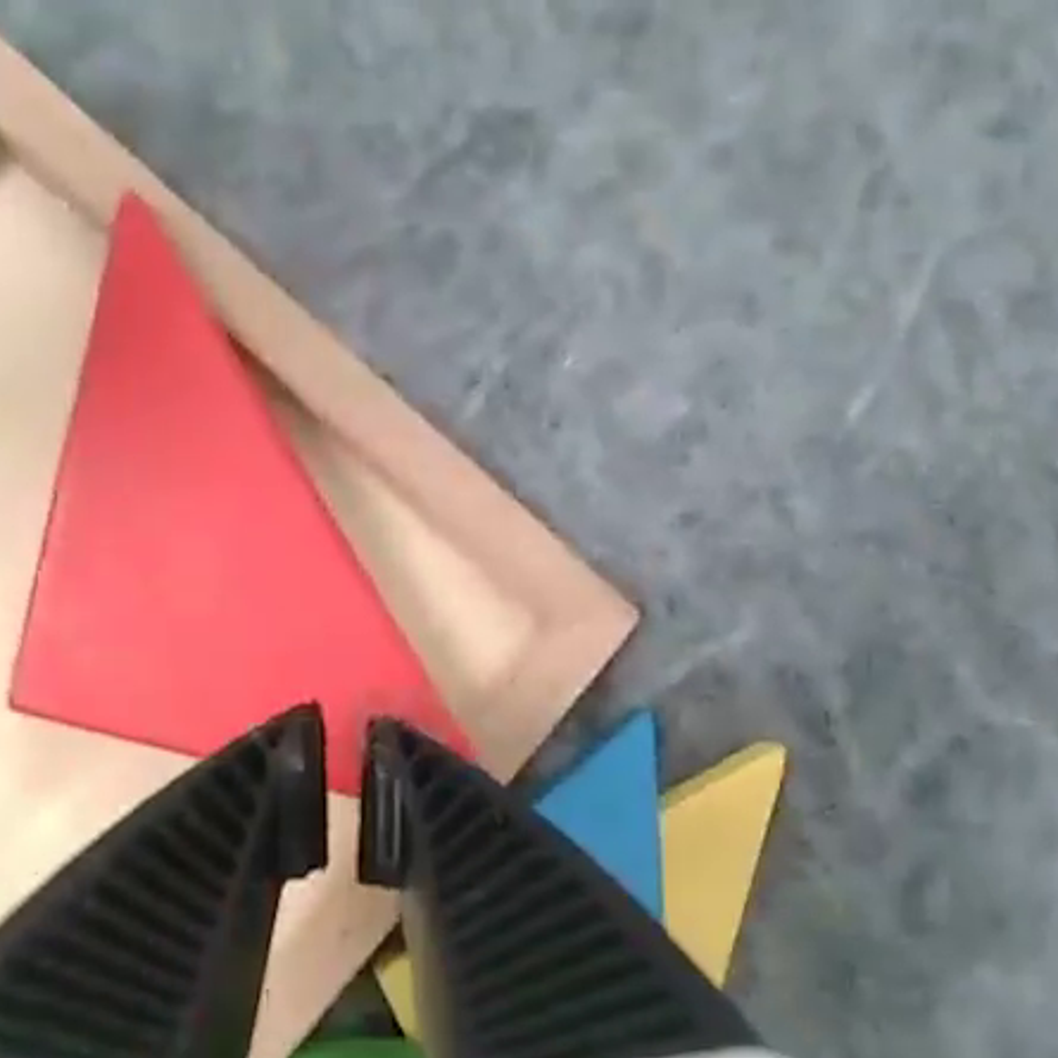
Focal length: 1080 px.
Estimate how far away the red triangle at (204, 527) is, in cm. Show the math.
Actual span ≈ 4.2 cm
Edges: (23, 632), (305, 469)
Apparent span = √((305 - 23)² + (632 - 469)²) = 326 px
Distance from the camera = focal length × actual span / apparent span = 1080 × 4.2 / 326 = 13.9 cm
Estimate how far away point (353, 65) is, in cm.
16.2
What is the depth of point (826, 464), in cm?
17.0
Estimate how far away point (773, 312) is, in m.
0.170
